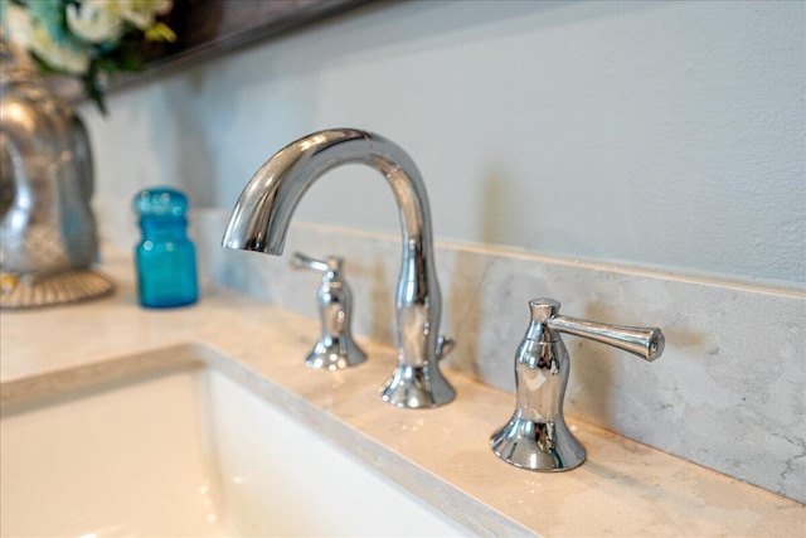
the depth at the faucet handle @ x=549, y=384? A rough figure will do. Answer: 50 cm
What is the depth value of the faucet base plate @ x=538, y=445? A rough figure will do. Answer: 50 cm
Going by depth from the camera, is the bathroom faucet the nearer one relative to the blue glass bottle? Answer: Yes
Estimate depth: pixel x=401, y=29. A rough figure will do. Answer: 66 cm
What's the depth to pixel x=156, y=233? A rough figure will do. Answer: 84 cm
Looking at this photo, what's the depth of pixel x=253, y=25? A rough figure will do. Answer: 77 cm
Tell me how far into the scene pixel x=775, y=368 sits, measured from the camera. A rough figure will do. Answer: 46 cm
